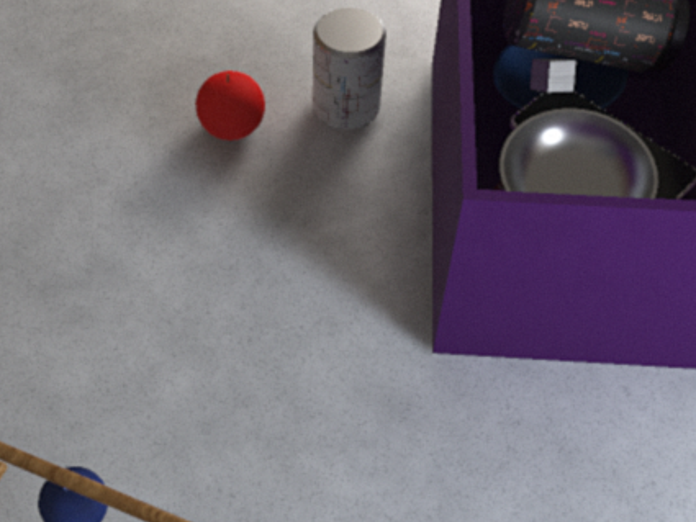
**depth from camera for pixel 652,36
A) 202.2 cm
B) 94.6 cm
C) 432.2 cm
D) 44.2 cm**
B

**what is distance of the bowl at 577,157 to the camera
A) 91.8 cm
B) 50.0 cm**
A

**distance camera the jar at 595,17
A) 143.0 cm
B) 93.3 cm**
B

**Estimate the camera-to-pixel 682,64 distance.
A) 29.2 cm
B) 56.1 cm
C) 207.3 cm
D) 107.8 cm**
D

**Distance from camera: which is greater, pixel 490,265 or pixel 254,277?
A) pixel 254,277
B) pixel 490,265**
A

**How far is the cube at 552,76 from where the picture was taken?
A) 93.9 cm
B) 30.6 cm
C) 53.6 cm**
A

